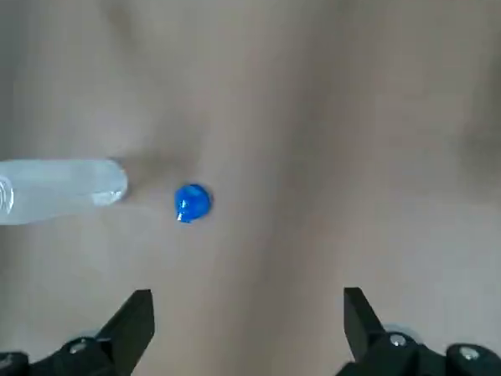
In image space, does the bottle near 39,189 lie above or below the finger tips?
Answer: Above.
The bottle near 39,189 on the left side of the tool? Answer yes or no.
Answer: Yes.
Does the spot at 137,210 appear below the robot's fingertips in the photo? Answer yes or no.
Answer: No.
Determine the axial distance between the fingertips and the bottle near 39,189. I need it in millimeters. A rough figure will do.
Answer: 284
